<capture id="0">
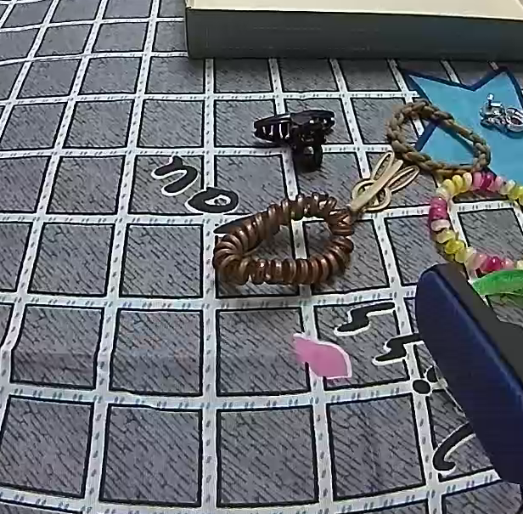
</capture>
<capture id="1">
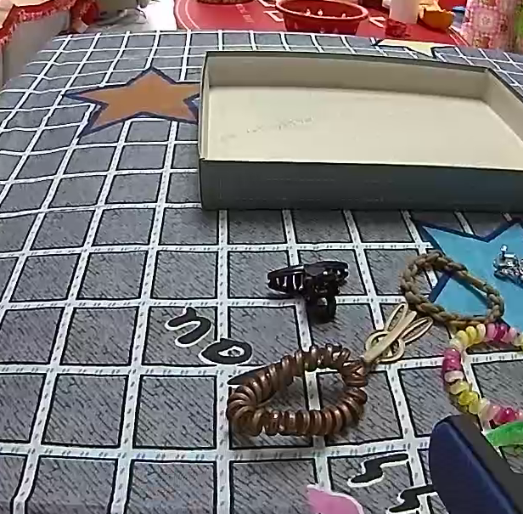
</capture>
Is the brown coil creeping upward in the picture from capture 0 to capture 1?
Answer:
No.
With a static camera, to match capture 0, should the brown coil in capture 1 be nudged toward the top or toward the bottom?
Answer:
Toward the top.
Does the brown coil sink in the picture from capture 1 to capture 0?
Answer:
No.
